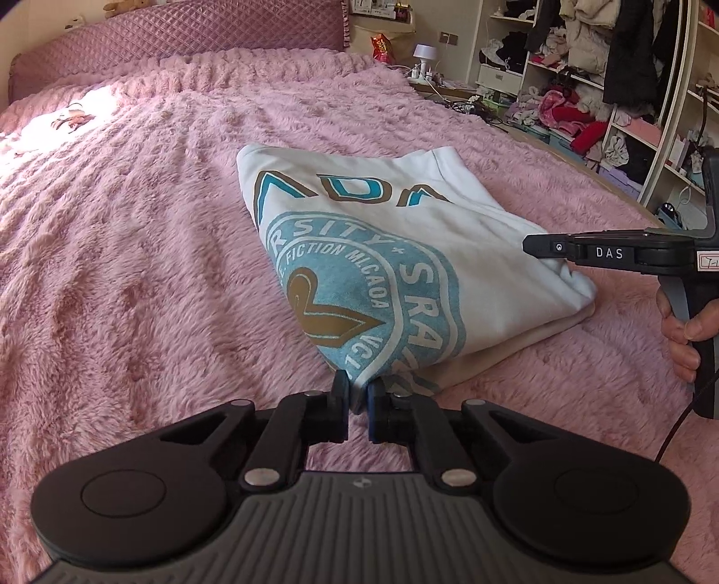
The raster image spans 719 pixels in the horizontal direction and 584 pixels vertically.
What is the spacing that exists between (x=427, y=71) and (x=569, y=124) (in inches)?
41.17

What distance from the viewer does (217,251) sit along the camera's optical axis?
10.38 inches

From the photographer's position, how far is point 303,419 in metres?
0.090

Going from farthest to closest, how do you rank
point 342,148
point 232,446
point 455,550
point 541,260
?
point 342,148
point 541,260
point 232,446
point 455,550

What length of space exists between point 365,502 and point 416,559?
1.6 centimetres

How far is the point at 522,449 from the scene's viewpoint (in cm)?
6.4

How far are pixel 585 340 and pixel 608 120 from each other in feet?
6.551

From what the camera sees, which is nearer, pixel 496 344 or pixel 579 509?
pixel 579 509

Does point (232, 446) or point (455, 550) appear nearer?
point (455, 550)

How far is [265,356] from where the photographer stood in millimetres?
193

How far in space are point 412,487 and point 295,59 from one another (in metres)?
1.748

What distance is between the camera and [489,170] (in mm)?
480

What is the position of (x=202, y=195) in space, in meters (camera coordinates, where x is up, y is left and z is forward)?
(0.119, 0.179, 0.339)

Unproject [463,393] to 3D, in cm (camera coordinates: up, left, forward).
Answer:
(-5.3, -5.9, 18.1)

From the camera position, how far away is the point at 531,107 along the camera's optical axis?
1.817 meters

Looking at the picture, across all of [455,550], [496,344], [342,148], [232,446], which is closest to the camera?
[455,550]

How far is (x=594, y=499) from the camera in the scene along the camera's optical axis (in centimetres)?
4.4

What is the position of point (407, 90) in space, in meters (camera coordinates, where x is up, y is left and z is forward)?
(0.771, -0.174, 1.054)

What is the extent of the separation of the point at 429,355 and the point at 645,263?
150mm

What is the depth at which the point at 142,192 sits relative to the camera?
13.45 inches

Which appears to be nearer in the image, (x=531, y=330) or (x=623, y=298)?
(x=531, y=330)

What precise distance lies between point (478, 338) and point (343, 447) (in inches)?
3.67

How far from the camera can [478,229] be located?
0.829ft
